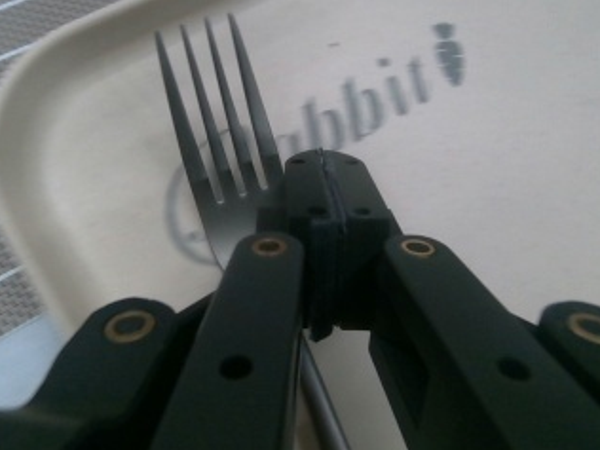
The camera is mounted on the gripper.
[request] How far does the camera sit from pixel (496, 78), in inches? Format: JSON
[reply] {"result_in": 4.9}
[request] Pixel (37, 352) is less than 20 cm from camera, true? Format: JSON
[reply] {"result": true}
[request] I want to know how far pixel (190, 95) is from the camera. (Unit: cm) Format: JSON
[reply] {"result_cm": 10.9}
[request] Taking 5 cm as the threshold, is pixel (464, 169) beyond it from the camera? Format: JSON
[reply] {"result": true}
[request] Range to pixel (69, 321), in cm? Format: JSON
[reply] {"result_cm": 9.4}
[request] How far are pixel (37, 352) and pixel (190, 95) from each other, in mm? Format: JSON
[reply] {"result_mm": 75}
